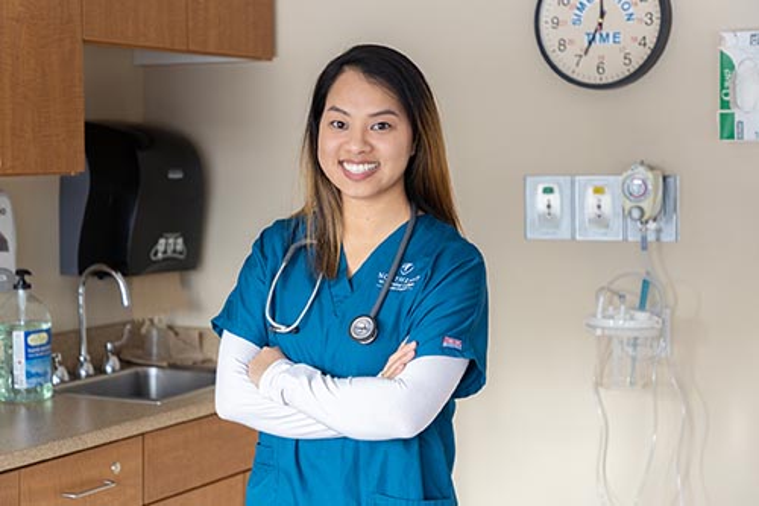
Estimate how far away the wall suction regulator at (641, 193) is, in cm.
288.3
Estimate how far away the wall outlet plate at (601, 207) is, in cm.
300.4
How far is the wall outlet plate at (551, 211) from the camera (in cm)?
306.6
